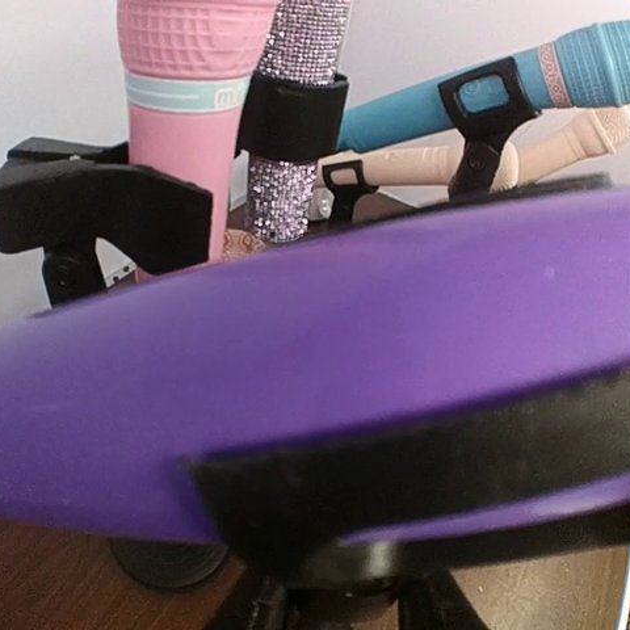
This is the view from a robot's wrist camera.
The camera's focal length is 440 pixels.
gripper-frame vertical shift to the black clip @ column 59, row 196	Up: 77 mm.
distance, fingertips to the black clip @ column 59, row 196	128 mm.
